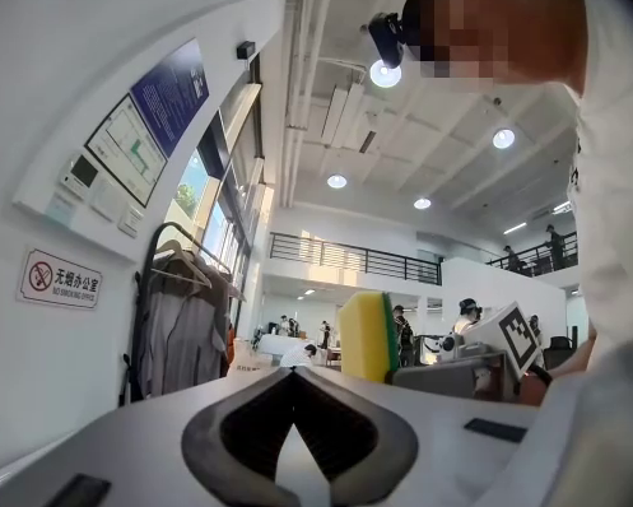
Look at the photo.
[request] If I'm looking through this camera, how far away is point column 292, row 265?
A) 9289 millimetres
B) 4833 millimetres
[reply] B
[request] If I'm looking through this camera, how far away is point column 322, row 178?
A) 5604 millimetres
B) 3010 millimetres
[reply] A
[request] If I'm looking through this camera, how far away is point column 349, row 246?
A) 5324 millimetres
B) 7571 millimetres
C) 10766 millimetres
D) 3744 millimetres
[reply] A
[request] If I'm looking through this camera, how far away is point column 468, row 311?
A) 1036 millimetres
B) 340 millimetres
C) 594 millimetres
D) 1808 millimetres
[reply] D
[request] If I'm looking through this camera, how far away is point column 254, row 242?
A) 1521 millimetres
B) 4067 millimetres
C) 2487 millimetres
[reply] B
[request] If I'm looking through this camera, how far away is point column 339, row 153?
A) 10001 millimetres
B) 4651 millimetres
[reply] B
